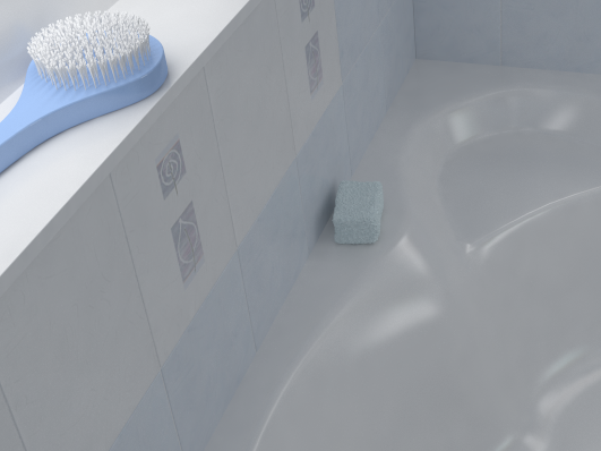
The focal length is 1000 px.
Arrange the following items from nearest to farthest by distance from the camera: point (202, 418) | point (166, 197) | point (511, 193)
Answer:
point (166, 197)
point (202, 418)
point (511, 193)

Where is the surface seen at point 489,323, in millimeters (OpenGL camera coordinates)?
(374, -193, -1983)

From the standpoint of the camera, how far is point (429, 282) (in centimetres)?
186

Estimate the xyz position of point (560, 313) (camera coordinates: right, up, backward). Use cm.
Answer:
(55, -19, -210)

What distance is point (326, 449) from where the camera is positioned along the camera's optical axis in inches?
66.0

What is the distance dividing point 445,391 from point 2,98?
3.28 ft

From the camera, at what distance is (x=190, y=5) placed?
1.45 m

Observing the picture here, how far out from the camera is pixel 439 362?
6.12ft

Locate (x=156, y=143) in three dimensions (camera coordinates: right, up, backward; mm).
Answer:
(-178, 103, -1264)

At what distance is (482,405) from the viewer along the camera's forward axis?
6.38 ft

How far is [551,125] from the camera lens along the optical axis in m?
2.24

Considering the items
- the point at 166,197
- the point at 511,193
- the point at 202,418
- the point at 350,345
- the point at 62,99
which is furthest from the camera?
the point at 511,193

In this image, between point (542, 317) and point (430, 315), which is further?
point (542, 317)

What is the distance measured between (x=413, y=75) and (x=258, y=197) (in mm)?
873

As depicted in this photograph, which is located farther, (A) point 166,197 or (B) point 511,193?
(B) point 511,193

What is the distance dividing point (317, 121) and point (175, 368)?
1.92ft

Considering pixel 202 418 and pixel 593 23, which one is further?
pixel 593 23

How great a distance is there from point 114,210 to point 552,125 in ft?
4.33

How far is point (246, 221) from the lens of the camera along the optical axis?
61.5 inches

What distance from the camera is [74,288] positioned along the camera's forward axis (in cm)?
114

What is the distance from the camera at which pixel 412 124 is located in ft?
7.14

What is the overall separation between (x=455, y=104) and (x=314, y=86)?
571 millimetres

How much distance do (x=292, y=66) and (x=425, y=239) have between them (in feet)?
1.50
